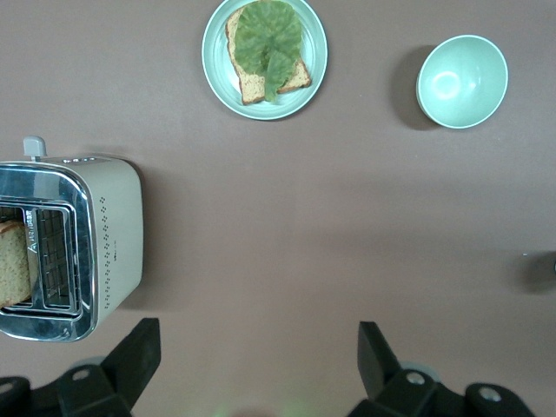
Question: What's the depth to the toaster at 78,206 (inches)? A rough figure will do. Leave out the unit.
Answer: 17

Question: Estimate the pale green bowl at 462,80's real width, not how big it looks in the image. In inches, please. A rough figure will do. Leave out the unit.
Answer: 5

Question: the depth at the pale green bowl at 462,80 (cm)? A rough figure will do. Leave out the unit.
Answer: 54

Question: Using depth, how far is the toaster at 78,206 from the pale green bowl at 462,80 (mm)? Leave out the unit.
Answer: 603

